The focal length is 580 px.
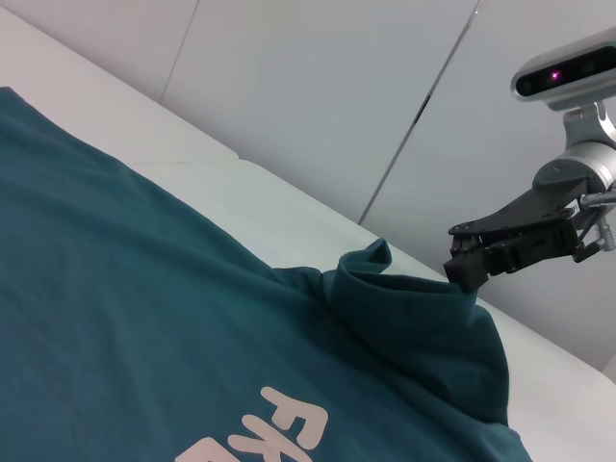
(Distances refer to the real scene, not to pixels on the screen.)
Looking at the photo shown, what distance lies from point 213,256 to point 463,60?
477mm

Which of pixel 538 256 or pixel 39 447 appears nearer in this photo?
pixel 39 447

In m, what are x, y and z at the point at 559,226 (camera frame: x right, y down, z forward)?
(0.175, -0.006, 0.402)

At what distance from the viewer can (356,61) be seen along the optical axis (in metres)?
0.837

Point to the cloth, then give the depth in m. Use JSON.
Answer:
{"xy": [404, 290], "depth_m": 0.439}

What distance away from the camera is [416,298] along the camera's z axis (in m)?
0.425

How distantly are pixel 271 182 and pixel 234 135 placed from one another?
14.1 cm

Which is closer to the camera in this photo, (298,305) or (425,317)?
(425,317)

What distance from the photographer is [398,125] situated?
83.1 cm

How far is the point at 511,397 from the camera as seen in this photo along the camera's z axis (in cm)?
55.2

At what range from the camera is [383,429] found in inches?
15.41

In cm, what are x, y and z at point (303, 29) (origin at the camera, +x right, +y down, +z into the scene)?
(0.3, -30.0, 85.8)

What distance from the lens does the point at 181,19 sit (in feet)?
3.056

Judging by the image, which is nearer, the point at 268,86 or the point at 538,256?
the point at 538,256

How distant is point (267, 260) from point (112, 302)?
21.0cm

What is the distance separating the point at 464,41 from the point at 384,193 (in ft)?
0.752

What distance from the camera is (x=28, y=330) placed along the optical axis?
33.2 centimetres

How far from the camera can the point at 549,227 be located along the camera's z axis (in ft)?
1.329
